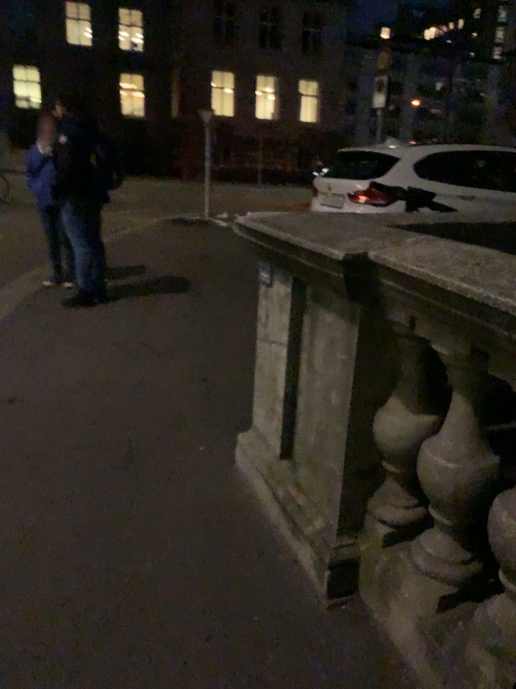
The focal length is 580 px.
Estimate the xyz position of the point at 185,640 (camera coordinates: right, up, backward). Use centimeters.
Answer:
(-20, -83, -158)

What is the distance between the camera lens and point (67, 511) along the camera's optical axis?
2092 millimetres

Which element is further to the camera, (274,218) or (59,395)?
(59,395)

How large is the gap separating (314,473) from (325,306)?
1.82ft

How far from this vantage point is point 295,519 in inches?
74.4

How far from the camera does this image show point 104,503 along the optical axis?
2.15 m

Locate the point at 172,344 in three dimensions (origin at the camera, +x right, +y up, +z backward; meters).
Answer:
(-0.58, -0.05, -3.92)

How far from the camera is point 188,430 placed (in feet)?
8.93

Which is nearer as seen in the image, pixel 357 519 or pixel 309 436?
pixel 357 519

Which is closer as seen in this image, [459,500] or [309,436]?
[459,500]

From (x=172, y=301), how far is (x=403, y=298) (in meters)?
3.76

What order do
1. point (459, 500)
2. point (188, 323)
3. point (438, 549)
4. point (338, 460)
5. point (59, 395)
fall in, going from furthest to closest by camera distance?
point (188, 323), point (59, 395), point (338, 460), point (438, 549), point (459, 500)

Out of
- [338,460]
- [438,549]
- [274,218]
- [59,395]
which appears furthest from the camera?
[59,395]

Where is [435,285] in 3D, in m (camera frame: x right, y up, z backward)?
(0.36, 0.10, -1.17)

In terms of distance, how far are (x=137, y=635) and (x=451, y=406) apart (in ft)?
3.45

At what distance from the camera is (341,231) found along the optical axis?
5.11ft

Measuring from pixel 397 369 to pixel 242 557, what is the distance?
2.75 ft

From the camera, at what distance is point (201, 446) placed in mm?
2582

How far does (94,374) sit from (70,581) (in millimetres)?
1719

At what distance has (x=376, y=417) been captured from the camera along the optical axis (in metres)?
1.60

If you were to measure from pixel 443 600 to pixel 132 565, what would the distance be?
96 cm

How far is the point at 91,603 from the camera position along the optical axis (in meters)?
1.69

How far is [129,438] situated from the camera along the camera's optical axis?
8.59 ft
